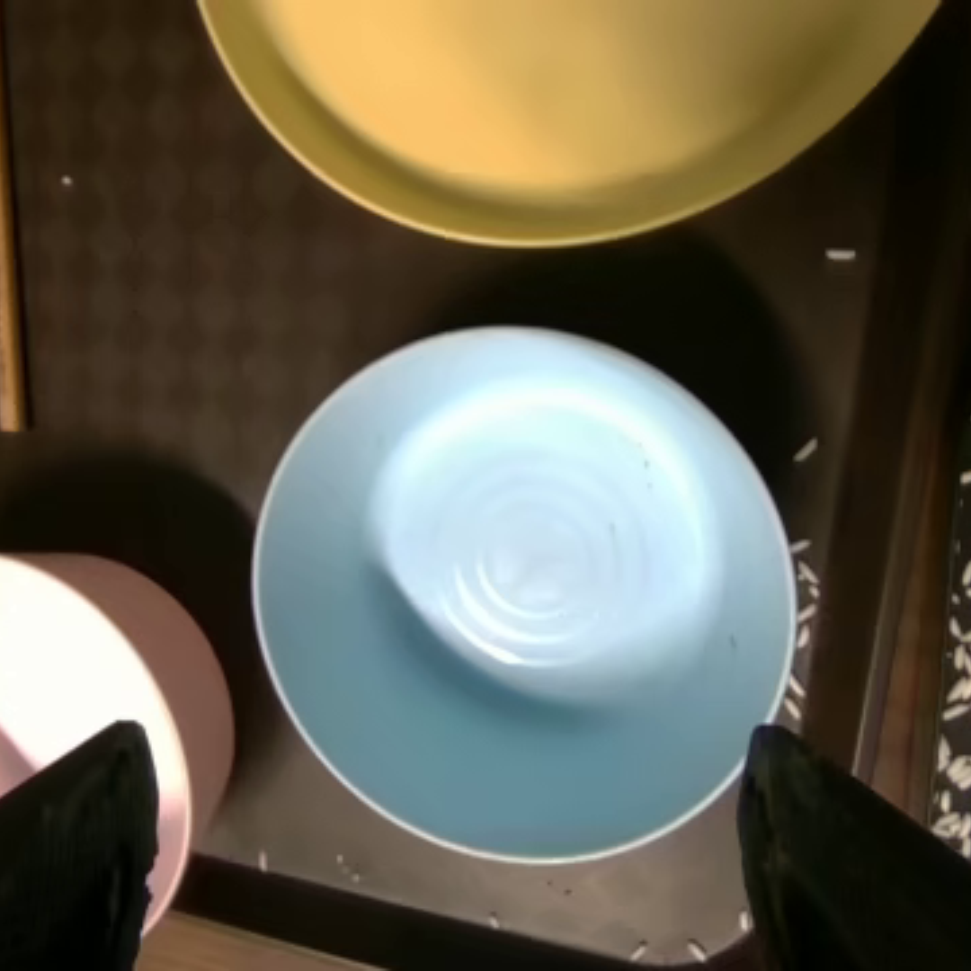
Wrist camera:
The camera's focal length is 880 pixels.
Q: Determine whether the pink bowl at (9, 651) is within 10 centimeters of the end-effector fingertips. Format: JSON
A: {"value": false}
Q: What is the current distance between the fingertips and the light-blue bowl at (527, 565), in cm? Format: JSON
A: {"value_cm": 14.3}
